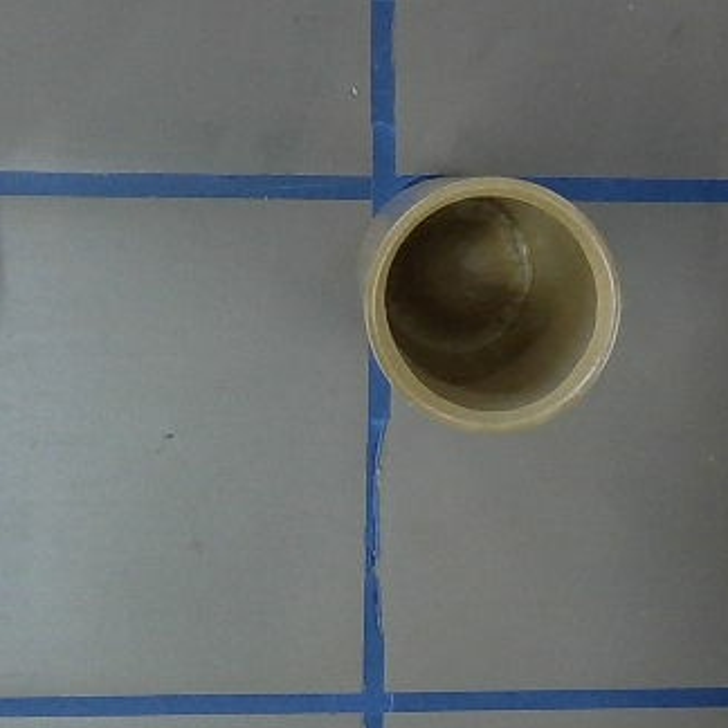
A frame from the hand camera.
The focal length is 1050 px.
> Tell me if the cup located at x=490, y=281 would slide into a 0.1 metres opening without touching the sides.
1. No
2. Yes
2
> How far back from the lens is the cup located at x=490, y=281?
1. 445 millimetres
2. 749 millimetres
1
